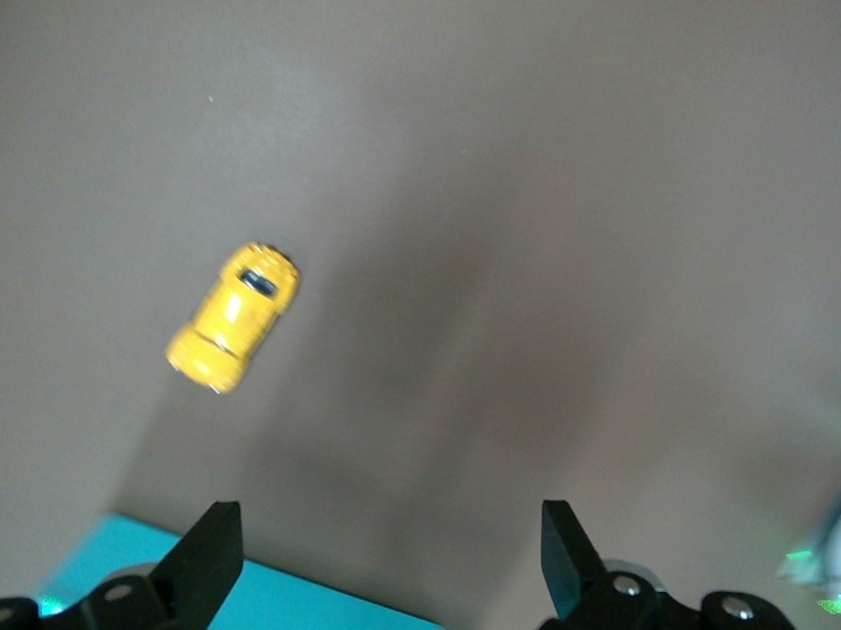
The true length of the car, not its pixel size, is 11 centimeters.
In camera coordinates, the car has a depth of 33 centimeters.
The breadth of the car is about 5 centimeters.
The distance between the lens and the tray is 39 centimeters.
